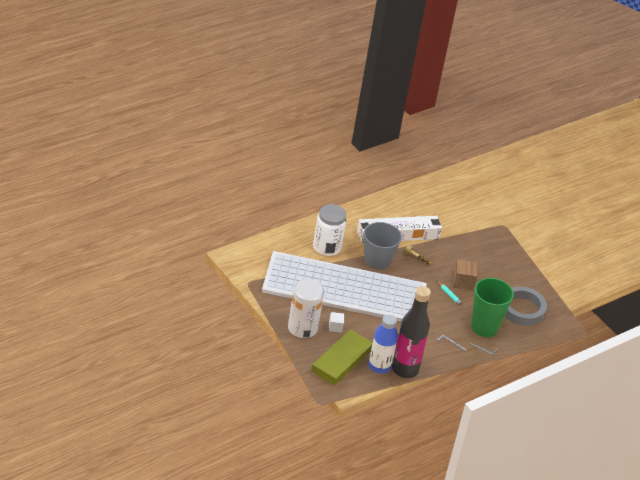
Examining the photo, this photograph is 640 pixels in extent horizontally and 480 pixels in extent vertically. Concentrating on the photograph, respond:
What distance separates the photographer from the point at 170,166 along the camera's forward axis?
17.067 feet

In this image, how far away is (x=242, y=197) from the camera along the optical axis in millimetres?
5136

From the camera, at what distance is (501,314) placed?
12.064 ft

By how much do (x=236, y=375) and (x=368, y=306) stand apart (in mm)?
942

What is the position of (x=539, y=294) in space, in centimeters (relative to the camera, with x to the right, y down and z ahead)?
(49.9, 12.4, 382.0)

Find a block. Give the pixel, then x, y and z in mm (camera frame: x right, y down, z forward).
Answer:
(465,275), at (330, 80, 3806)

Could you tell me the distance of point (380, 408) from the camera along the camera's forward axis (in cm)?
455.8

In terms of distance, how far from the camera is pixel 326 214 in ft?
12.476

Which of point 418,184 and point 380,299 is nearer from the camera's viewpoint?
point 380,299

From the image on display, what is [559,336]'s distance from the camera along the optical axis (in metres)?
3.760

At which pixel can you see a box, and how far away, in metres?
[408, 227], 3.916 metres

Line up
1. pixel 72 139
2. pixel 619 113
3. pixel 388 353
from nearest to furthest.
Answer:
pixel 388 353
pixel 619 113
pixel 72 139

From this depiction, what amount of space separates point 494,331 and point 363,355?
1.026ft

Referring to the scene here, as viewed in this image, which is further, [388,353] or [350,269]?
[350,269]

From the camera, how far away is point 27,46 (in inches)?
219.17

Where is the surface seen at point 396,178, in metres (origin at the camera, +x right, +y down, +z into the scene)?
(0.241, -0.194, 5.298)

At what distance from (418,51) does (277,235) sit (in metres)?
1.663

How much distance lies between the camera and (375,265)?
383.9 cm

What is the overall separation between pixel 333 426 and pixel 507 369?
0.564m
